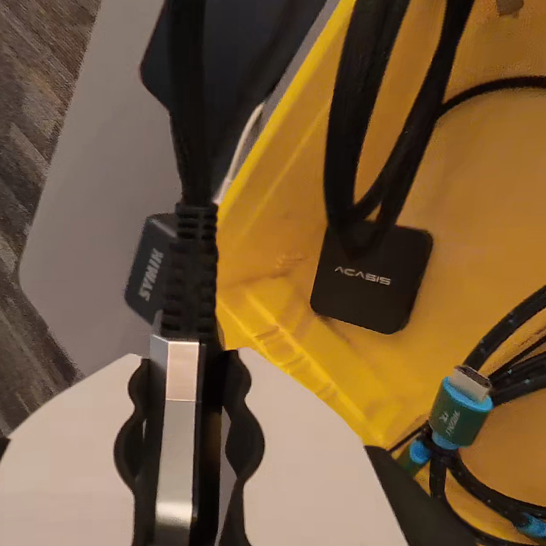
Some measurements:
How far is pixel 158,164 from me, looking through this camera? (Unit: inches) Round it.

16 inches

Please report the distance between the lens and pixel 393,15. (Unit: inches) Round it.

7 inches

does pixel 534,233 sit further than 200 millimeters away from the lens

Yes

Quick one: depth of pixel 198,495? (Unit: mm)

92 millimeters

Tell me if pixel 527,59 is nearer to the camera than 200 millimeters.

No

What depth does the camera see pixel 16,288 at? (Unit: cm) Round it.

182 centimeters

